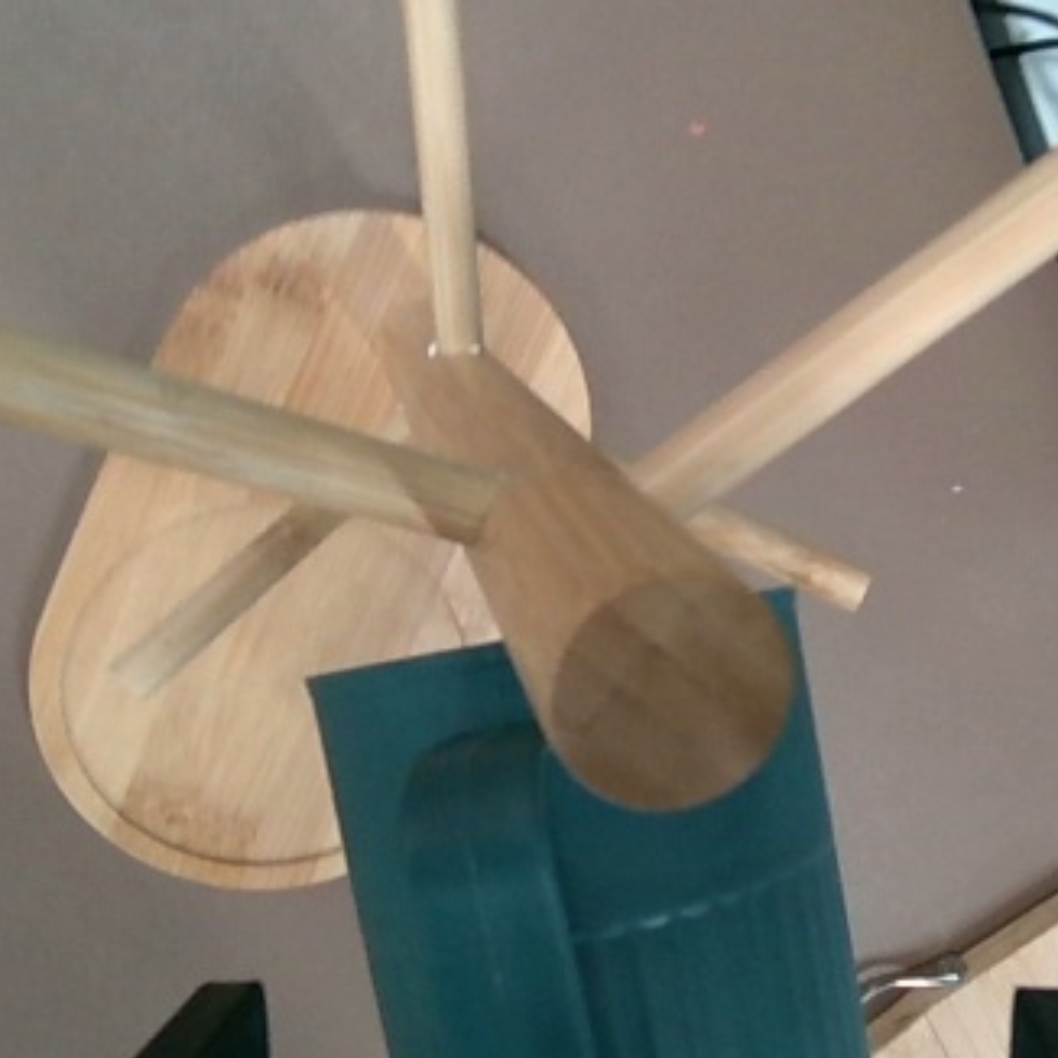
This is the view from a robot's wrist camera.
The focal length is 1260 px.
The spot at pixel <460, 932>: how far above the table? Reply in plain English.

Measured up from the table, the spot at pixel <460, 932> is at 26.1 cm.

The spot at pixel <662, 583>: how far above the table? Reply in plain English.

Measured up from the table, the spot at pixel <662, 583> is at 28.8 cm.

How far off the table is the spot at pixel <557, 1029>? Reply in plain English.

The spot at pixel <557, 1029> is 26.7 cm above the table.

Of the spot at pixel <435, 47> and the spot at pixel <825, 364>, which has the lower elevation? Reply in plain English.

The one that's lower is the spot at pixel <435, 47>.

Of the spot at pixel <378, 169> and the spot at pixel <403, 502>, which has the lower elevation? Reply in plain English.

Of the spot at pixel <378, 169> and the spot at pixel <403, 502>, the spot at pixel <378, 169> is lower.

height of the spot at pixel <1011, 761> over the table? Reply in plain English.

Relative to the table, the height of the spot at pixel <1011, 761> is 0.0 cm.

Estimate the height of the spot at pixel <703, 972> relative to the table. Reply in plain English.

The spot at pixel <703, 972> is 26.8 cm above the table.

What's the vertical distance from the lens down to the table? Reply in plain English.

The lens's height over the table is 39.3 cm.

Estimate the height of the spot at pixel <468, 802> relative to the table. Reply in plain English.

Measured up from the table, the spot at pixel <468, 802> is at 25.5 cm.

